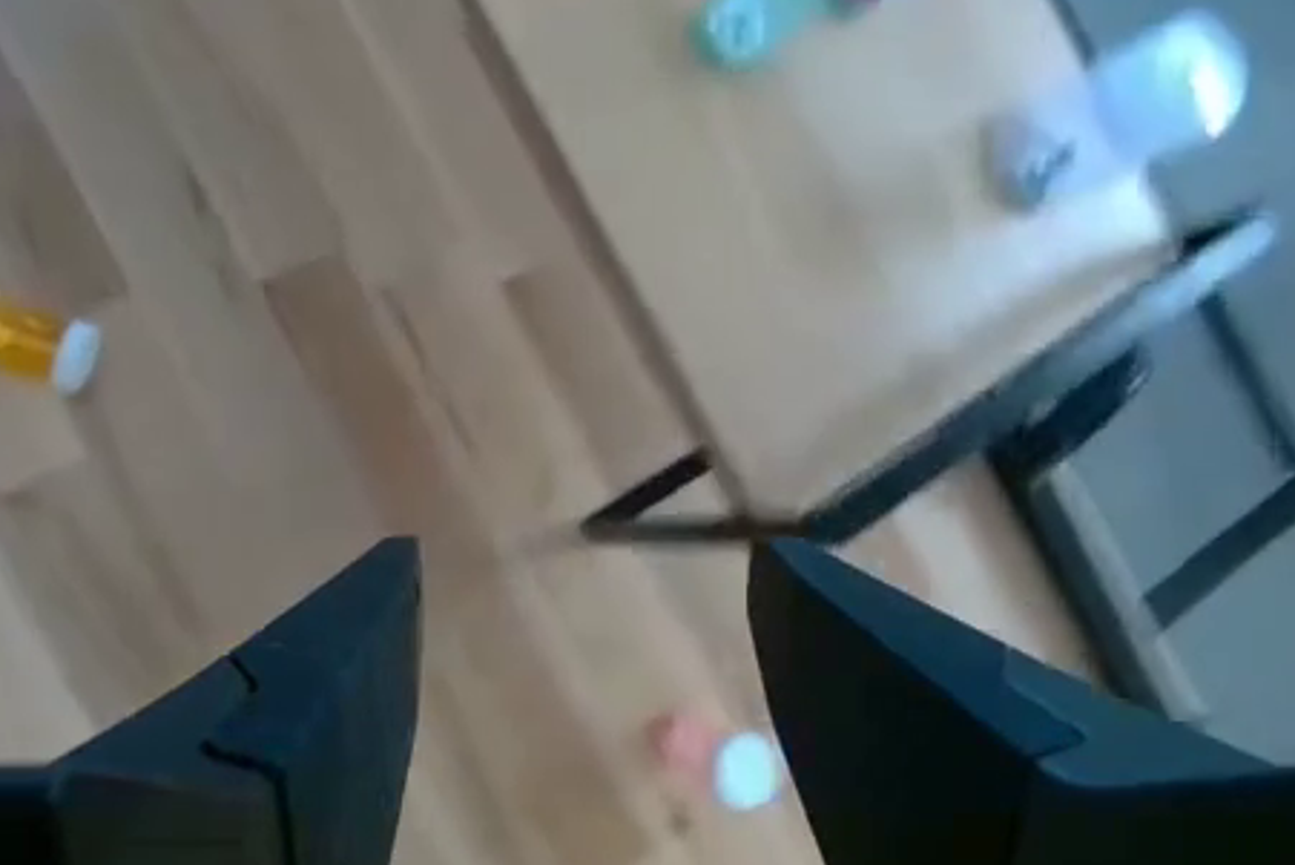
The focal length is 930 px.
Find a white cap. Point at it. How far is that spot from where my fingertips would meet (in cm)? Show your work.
Where the fingertips would meet: at (601, 568), depth ~ 10.9 cm
White cap: at (76, 357), depth ~ 35.0 cm
Forward = object depth - fingertip depth = 35.0 - 10.9 = 24.1 cm
Right of the fingertips ~ -17.5 cm
Down from the fingertips ~ -3.8 cm
Total distance = sqrt(forward**2 + right**2 + down**2) = sqrt(24.1**2 + (-17.5)**2 + (-3.8)**2) = 30.0 cm
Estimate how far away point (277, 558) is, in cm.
37.1
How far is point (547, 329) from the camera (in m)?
0.416
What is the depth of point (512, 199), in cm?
41.9
